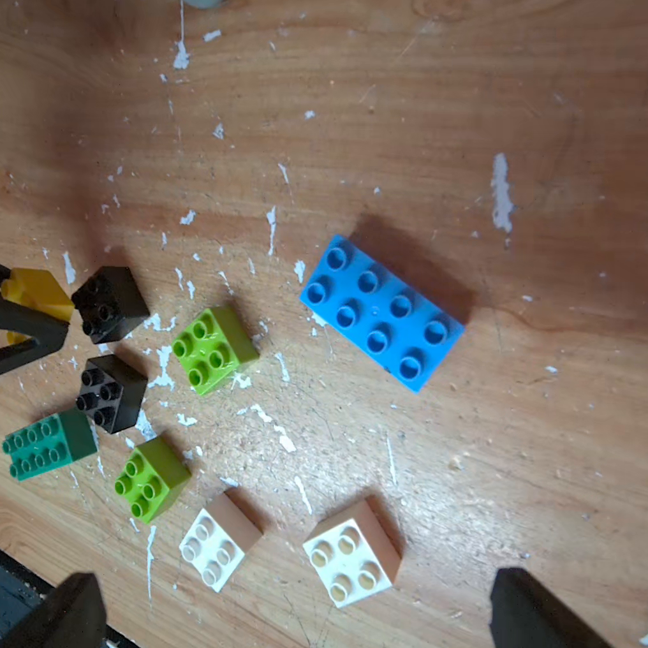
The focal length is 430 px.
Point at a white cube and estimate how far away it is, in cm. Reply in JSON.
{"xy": [349, 548], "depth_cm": 19.3}
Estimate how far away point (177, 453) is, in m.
0.260
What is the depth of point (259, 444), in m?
0.233
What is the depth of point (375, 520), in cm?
20.4
